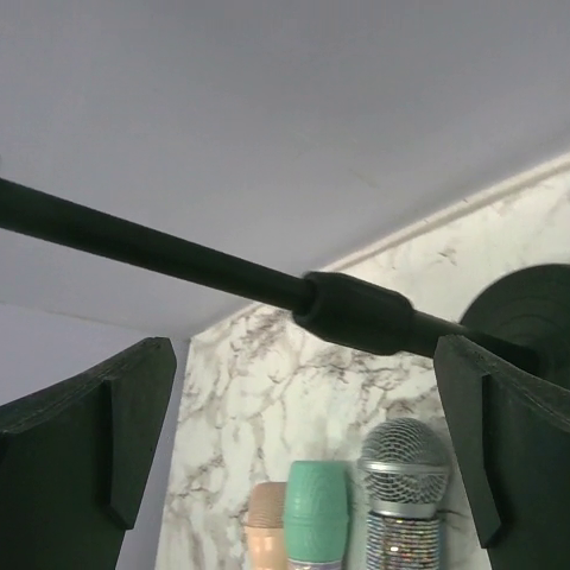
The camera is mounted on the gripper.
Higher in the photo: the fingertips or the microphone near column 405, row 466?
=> The fingertips.
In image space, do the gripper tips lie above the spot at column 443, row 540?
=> Yes.
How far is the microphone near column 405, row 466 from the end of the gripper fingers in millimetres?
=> 127 millimetres.
